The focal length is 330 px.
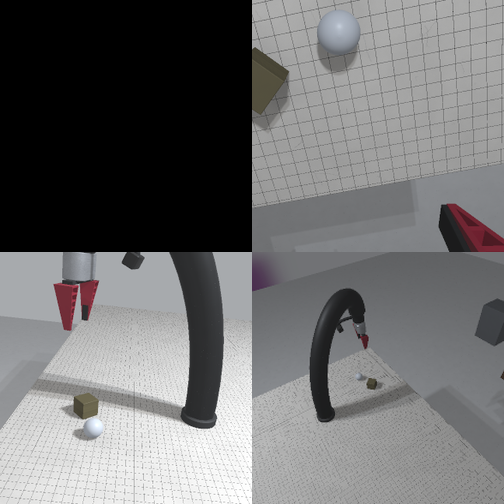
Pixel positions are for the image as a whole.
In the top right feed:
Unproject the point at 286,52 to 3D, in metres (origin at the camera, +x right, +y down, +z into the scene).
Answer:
(-0.098, -0.078, 0.340)

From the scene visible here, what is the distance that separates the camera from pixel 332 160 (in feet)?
1.306

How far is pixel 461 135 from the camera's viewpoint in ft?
1.339

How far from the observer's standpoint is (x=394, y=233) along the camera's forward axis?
1.663m

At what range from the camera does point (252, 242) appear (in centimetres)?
157.6

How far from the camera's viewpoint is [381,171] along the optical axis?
1.359 feet

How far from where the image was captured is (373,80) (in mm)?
366

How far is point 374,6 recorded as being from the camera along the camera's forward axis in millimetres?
336

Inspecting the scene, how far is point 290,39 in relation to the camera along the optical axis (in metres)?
0.336

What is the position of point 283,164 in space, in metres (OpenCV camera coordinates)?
(-0.117, 0.048, 0.392)
